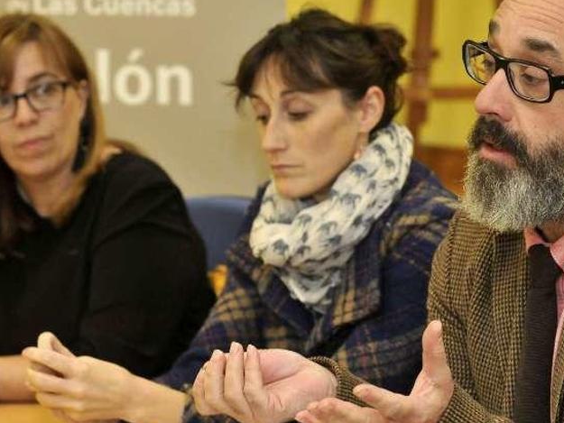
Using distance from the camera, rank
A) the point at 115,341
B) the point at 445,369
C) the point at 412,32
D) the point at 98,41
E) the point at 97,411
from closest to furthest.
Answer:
1. the point at 445,369
2. the point at 97,411
3. the point at 115,341
4. the point at 98,41
5. the point at 412,32

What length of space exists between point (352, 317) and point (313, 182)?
0.46 metres

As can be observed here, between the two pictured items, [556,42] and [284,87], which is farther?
[284,87]

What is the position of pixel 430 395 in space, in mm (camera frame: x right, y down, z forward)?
(212, 263, 3220)

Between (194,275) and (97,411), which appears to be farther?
(194,275)

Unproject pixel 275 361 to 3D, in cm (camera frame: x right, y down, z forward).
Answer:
(-1, 23, 348)

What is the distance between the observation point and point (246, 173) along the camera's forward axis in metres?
6.96

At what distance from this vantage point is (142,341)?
5107 mm

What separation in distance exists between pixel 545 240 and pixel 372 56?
1291 millimetres

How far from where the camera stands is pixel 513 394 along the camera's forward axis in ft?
11.7

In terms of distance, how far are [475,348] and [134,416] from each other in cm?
87

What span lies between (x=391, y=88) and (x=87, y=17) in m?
2.07

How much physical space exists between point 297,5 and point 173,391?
344cm

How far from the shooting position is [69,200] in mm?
5496

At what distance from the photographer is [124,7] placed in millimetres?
6822

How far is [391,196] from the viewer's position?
4585mm

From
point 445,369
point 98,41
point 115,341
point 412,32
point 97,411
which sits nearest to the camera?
point 445,369

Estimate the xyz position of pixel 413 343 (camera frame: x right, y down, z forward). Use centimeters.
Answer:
(25, 25, 431)

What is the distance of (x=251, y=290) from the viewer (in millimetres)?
4893

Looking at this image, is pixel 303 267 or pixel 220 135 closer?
pixel 303 267

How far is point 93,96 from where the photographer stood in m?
5.67

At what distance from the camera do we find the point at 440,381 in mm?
3225

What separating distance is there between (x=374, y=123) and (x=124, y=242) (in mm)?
741
